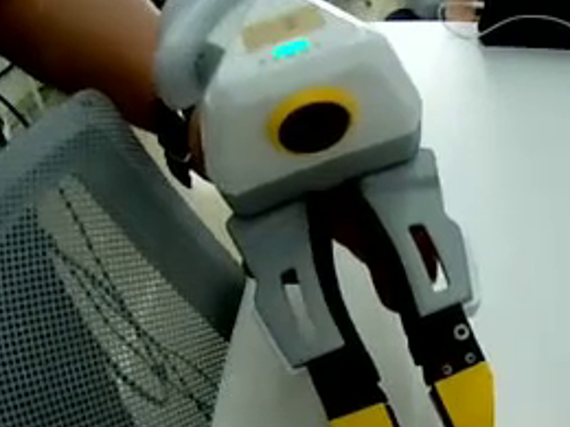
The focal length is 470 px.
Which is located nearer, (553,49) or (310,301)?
(310,301)

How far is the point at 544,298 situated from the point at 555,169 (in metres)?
0.153

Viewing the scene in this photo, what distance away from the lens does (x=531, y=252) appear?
28.2cm

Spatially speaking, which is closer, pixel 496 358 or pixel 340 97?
pixel 340 97

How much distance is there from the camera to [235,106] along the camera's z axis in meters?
0.131

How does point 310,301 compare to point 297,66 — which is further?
point 310,301

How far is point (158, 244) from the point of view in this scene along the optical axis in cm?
28.6

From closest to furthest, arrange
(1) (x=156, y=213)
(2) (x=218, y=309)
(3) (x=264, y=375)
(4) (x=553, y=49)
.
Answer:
(3) (x=264, y=375)
(1) (x=156, y=213)
(2) (x=218, y=309)
(4) (x=553, y=49)

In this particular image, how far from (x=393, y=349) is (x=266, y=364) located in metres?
0.075

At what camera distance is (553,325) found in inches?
9.21

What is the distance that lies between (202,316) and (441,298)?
0.196 metres

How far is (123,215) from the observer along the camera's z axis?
0.886ft

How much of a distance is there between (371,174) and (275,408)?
0.143m

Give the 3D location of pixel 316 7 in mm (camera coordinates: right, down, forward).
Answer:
(6, -66, 139)

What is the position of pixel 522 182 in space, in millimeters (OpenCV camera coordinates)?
(192, -27, 341)

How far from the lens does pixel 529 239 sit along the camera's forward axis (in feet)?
0.958

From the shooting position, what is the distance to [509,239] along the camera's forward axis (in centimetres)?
29.6

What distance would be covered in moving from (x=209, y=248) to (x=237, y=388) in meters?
0.095

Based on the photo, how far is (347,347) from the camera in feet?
0.516

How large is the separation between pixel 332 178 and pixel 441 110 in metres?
0.333

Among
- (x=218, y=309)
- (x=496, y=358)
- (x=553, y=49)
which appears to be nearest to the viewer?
(x=496, y=358)

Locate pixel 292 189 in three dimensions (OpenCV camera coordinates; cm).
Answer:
(0.3, -0.9, 17.0)

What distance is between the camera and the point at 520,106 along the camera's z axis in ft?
1.453
